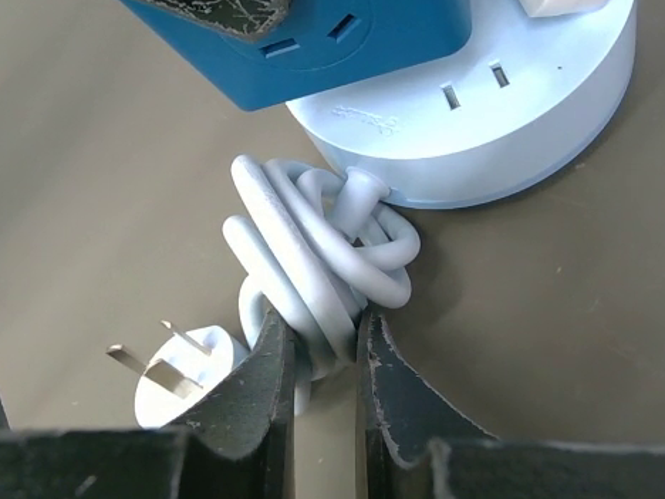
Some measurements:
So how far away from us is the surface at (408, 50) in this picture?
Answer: around 11 cm
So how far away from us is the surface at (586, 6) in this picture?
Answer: around 12 cm
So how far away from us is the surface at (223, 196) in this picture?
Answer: around 21 cm
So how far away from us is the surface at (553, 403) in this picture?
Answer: around 14 cm
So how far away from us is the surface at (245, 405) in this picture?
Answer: around 8 cm
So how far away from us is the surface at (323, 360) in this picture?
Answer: around 11 cm
